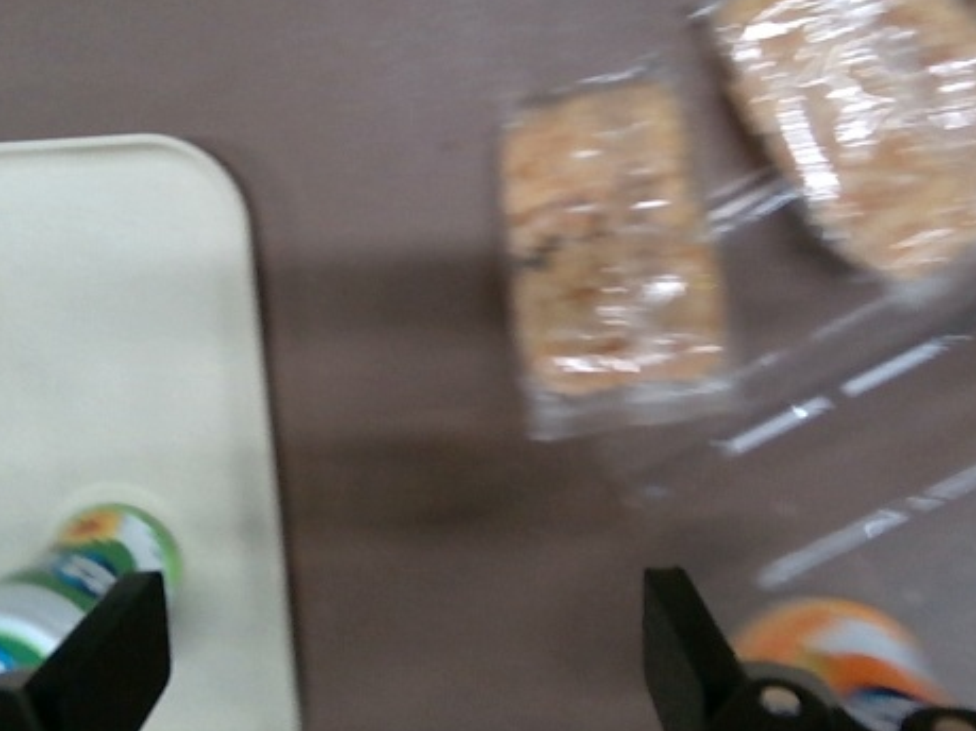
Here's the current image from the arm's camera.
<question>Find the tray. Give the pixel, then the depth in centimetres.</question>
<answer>(96, 341), 31.4 cm</answer>
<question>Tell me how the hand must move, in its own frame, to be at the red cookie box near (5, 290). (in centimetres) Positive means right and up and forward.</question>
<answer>Can't see any red cookie box</answer>
